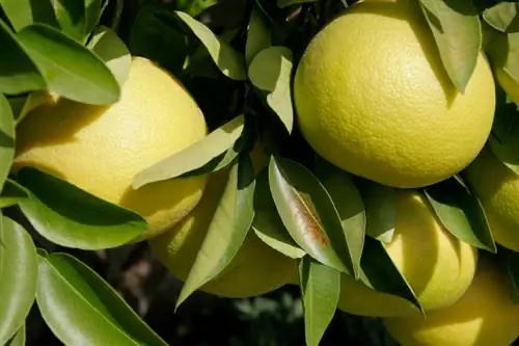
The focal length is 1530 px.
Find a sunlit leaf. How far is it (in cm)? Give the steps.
Position in the image: (75, 214)
Edges: (17, 180), (134, 238)
Apparent size = √((134 - 17)² + (238 - 180)²) = 131 px
Physical size ≈ 8.4 cm
Depth = focal length × physical size / apparent size = 1530 × 8.4 / 131 = 98.1 cm
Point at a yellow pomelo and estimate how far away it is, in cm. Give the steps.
Position in the image: (119, 144)
Edges: (18, 134), (200, 138)
Apparent size = √((200 - 18)² + (138 - 134)²) = 182 px
Physical size ≈ 12.0 cm
Depth = focal length × physical size / apparent size = 1530 × 12.0 / 182 = 100.9 cm
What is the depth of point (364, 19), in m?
1.025
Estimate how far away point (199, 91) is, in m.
1.132
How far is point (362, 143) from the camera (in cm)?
100.5
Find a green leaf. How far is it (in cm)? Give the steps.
Position in the image: (224, 229)
Edges: (178, 307), (251, 162)
Apparent size = √((251 - 178)² + (307 - 162)²) = 162 px
Physical size ≈ 11.1 cm
Depth = focal length × physical size / apparent size = 1530 × 11.1 / 162 = 104.8 cm
